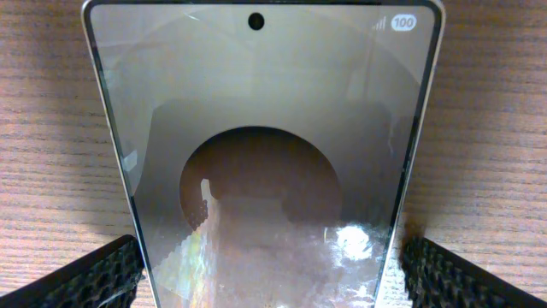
- What is the distance that the fingertips are from the phone at column 265, row 128? Tell me briefly.
- The phone at column 265, row 128 sits 4.7 cm from the gripper's fingertips.
